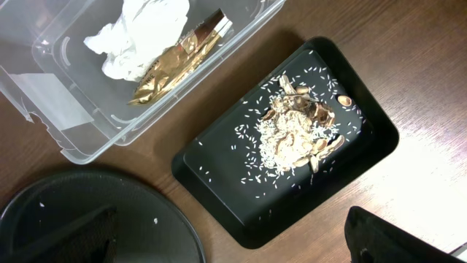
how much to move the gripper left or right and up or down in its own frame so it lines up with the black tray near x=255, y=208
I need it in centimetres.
right: 3.8 centimetres / down: 20.2 centimetres

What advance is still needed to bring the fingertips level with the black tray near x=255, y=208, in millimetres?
224 millimetres

